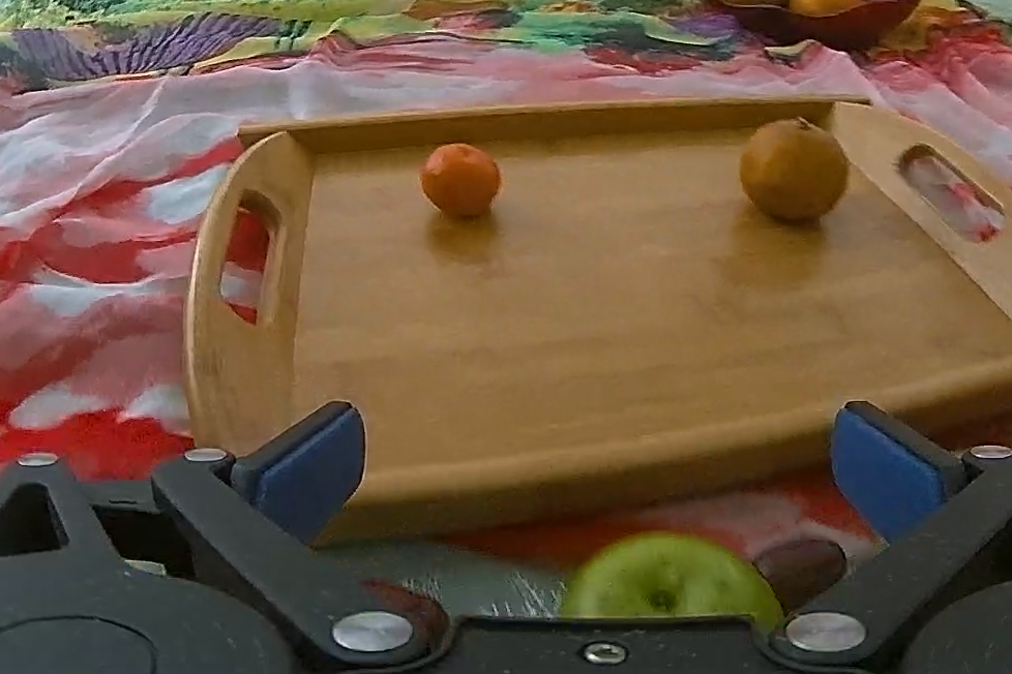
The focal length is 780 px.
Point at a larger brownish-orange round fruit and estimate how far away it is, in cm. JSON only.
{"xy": [792, 171], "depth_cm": 34.2}
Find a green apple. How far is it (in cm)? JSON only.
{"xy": [671, 579], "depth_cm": 15.8}
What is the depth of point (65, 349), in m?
0.244
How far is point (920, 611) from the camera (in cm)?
6.2
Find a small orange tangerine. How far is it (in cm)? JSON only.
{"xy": [460, 178], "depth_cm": 33.3}
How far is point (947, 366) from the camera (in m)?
0.280
